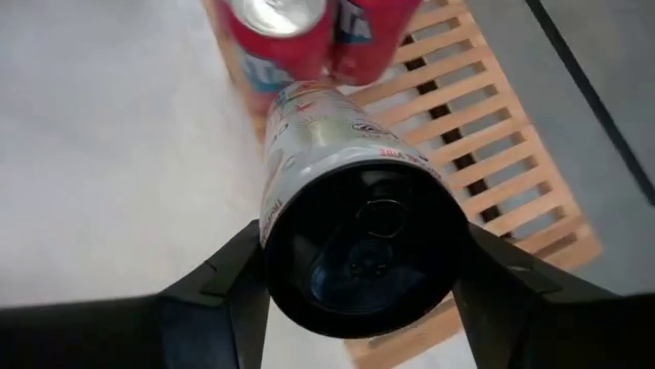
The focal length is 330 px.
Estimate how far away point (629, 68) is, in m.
1.507
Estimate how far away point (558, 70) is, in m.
1.540
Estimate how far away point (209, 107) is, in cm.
48.6
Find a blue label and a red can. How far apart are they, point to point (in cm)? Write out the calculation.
Blue label: pixel (353, 26), depth ≈ 23.2 cm
Red can: pixel (280, 29), depth ≈ 19.0 cm
Gap in the image plane ≈ 5.0 cm
Depth gap = 23.2 − 19.0 = 4.2 cm
Straight-line distance = √(gap in the image plane² + depth gap²) = √(5.0² + 4.2²) = 6.5 cm
